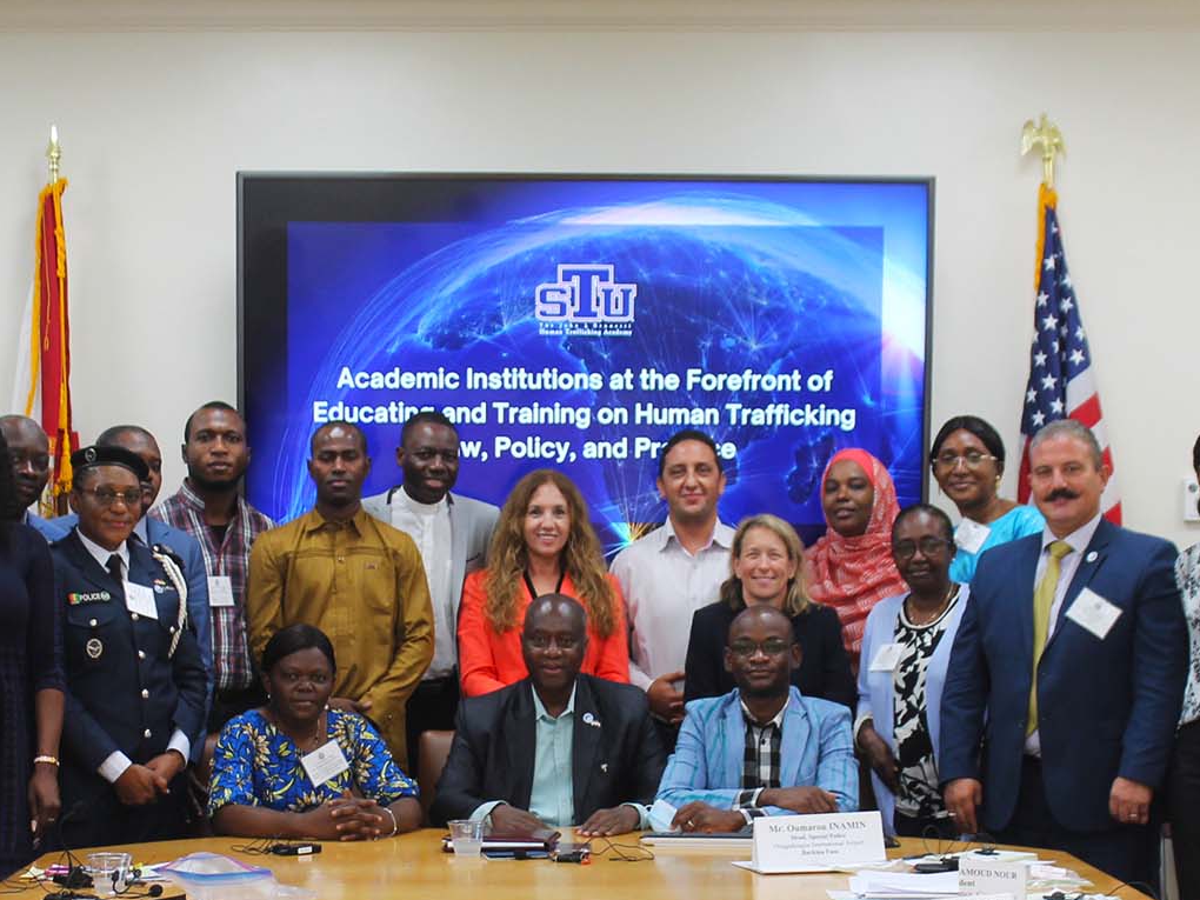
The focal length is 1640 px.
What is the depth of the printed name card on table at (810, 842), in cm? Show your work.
Edge pixels: (752, 848), (885, 840)
Physical size ≈ 31.0 cm
Apparent size = √((885 - 752)² + (848 - 840)²) = 133 px
Distance = focal length × physical size / apparent size = 1640 × 31.0 / 133 = 382.3 cm
